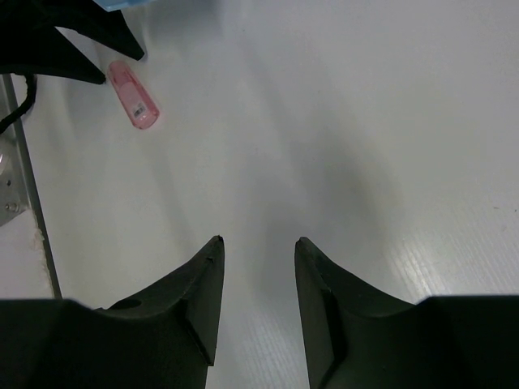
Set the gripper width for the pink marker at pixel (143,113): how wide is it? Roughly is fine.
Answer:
Approximately 3 cm.
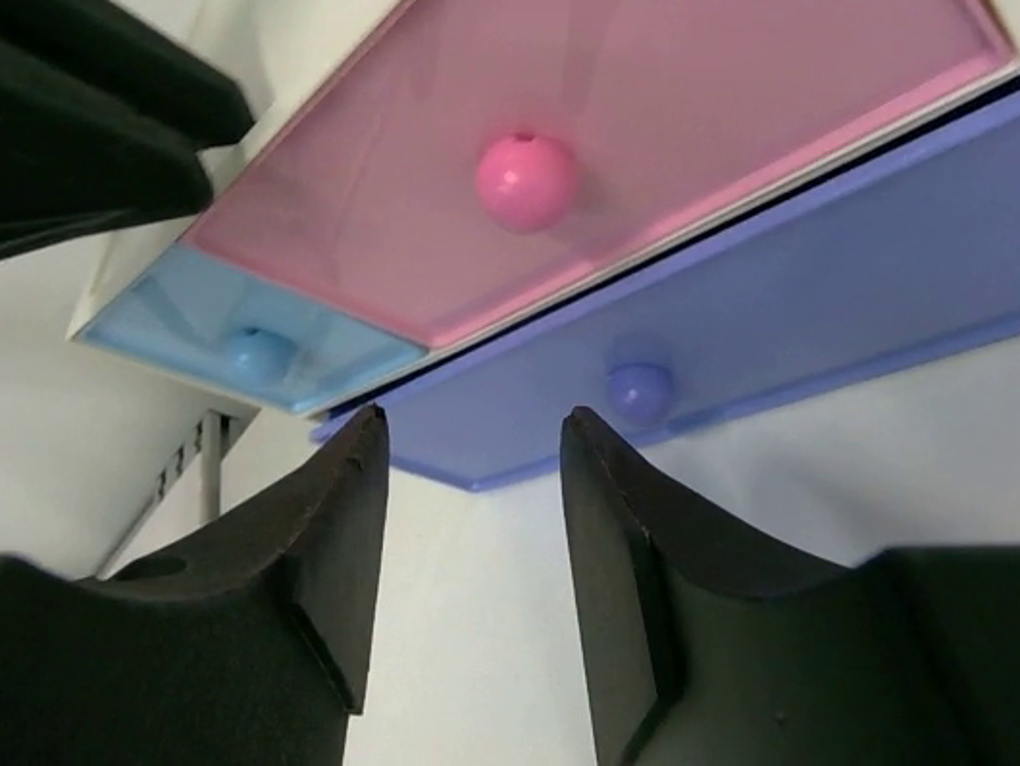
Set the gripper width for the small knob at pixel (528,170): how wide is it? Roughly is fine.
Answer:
Approximately 2 cm.
